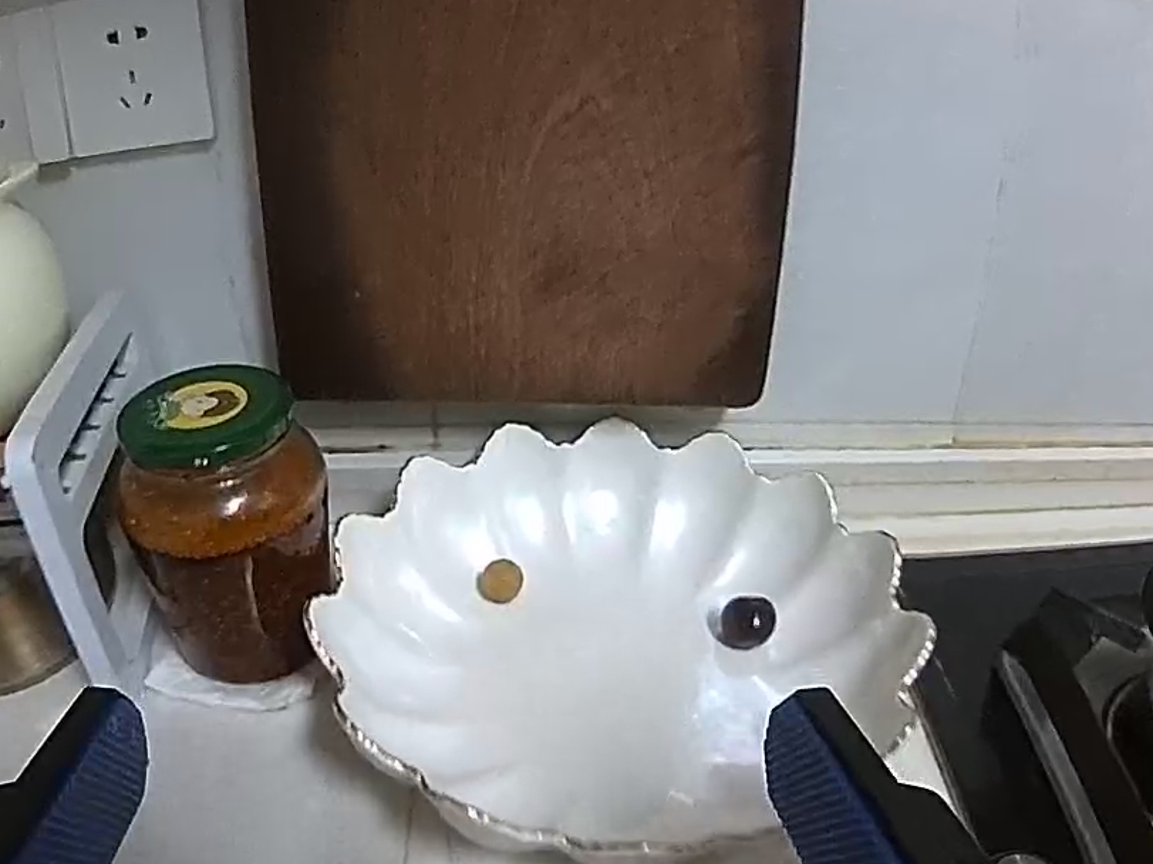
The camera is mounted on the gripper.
### Looking at the green-lidded jar at pixel (223, 490), how wide is it?
[A] 9.6 centimeters
[B] 14.3 centimeters
[A] 9.6 centimeters

### how long the green-lidded jar at pixel (223, 490) is?
[A] 16.0 centimeters
[B] 118.2 centimeters
[C] 60.6 centimeters
[D] 31.1 centimeters
[A] 16.0 centimeters

### Which object, the green-lidded jar at pixel (223, 490) or the white scalloped dish at pixel (516, 633), has more distance to the camera?
[A] the white scalloped dish
[B] the green-lidded jar
[A] the white scalloped dish

